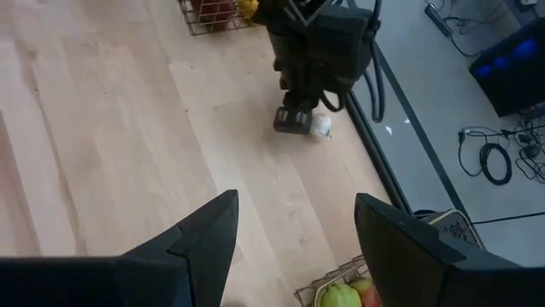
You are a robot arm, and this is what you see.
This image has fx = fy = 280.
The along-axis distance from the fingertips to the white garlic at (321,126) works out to 15.8 inches.
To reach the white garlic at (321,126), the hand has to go right.
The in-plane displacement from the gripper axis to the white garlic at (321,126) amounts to 3.0 inches to the right and 3.0 inches down.
